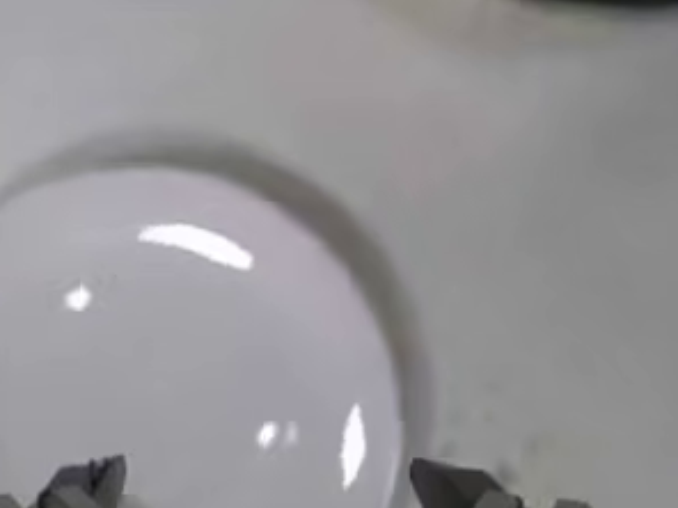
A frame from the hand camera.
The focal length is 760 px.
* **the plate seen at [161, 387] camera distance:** 46.1 cm
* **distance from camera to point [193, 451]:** 46.6 cm
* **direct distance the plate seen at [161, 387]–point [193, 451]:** 4.6 cm
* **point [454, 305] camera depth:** 48.3 cm
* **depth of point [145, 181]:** 45.3 cm
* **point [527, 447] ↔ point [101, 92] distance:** 34.5 cm
